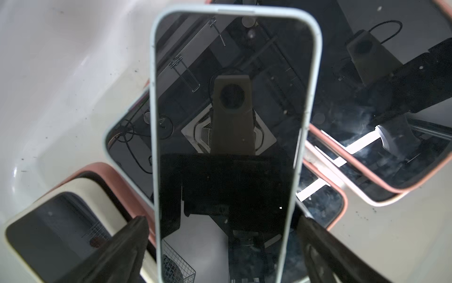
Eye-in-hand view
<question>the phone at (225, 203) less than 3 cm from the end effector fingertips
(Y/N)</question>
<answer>Y.</answer>
